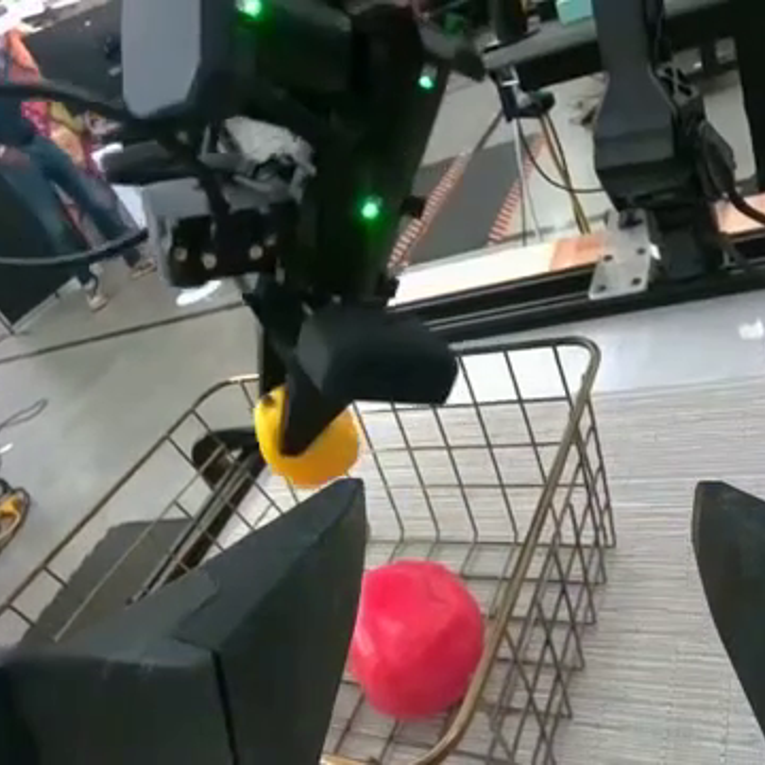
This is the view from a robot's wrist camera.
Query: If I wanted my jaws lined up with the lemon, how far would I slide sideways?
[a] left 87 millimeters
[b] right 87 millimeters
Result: a
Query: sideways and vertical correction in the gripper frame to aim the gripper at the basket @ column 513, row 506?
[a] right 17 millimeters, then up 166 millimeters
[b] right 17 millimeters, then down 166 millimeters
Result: b
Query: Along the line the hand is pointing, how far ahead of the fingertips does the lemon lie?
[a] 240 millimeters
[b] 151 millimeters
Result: a
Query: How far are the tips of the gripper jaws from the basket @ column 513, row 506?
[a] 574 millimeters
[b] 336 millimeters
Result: b
